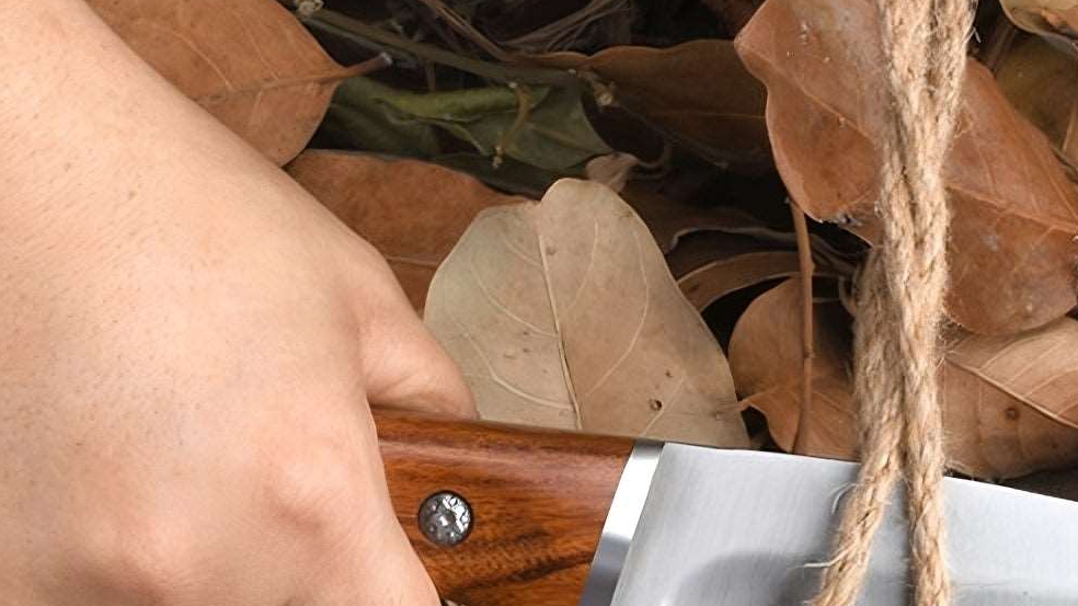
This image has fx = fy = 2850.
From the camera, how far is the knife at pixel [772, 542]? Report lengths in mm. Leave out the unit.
362

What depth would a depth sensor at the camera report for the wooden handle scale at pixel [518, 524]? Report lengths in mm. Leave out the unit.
367

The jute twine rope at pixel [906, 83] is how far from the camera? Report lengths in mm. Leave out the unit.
332

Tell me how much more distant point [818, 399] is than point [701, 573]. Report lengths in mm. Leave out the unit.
66

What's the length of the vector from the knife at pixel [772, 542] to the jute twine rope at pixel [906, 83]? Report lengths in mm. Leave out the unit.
63

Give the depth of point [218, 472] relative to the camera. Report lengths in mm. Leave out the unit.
339

